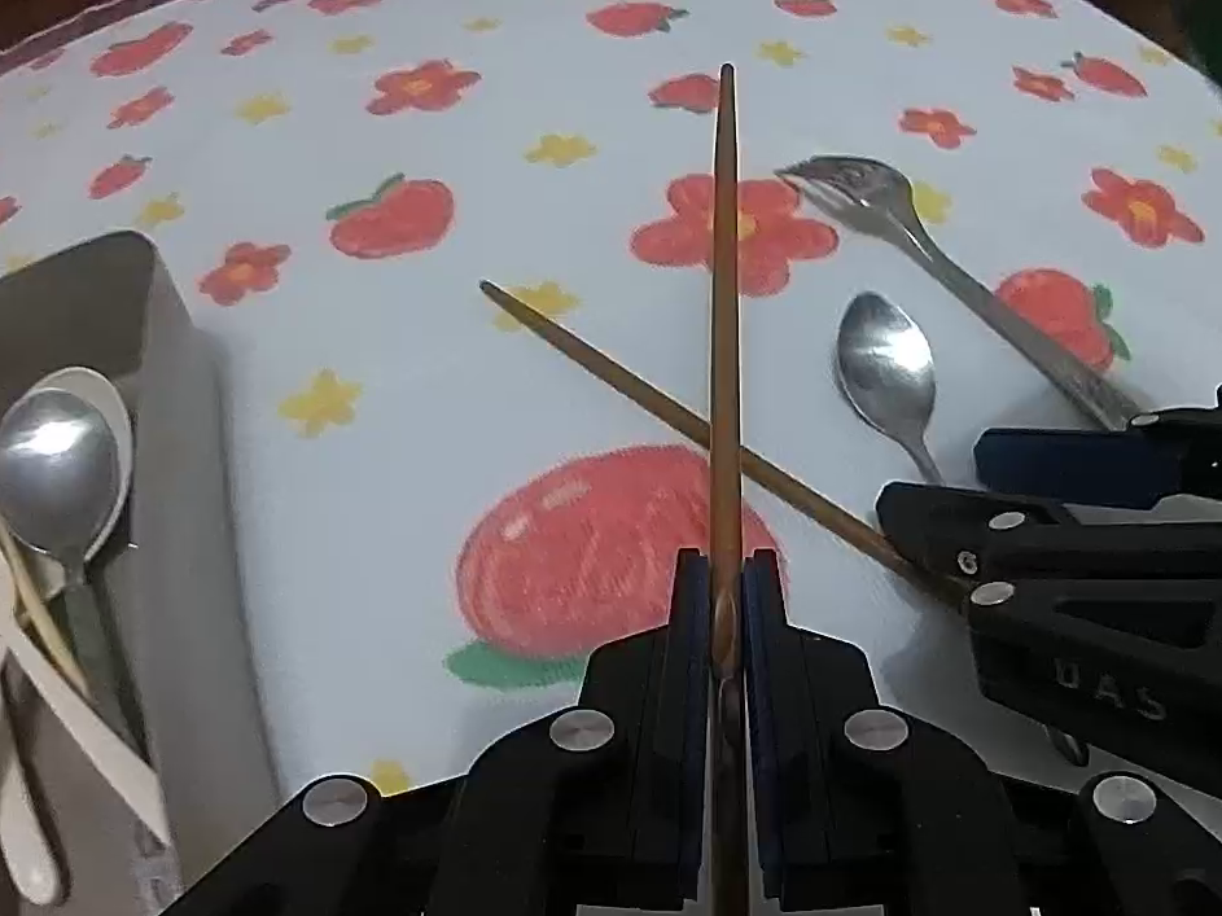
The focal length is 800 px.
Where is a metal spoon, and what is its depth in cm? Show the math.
Pixel: (883, 351)
Endpoints: (843, 394), (934, 386)
Apparent size = √((934 - 843)² + (394 - 386)²) = 91 px
Physical size ≈ 2.7 cm
Depth = focal length × physical size / apparent size = 800 × 2.7 / 91 = 23.7 cm
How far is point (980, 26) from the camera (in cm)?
43.2
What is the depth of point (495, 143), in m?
0.311
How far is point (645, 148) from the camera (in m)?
0.312
